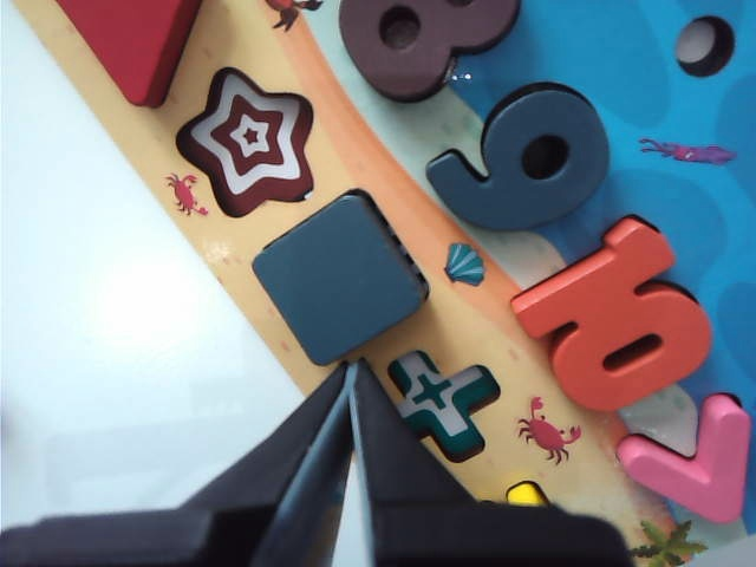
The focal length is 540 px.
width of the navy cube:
34 mm
